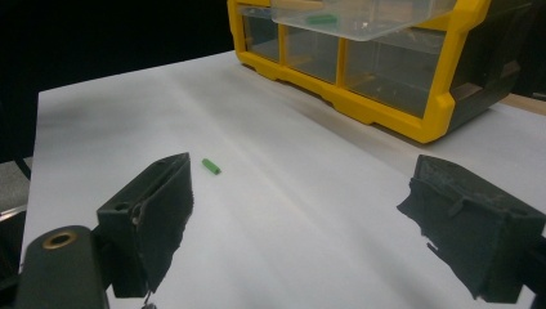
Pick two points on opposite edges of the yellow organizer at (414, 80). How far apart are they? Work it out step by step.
Actual span ≈ 34.3 cm
Opposite edges: (256, 71), (517, 71)
Span in the image = 517 - 256 = 261 px
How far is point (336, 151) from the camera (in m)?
0.28
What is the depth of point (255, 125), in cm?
33.8
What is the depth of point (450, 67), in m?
0.23
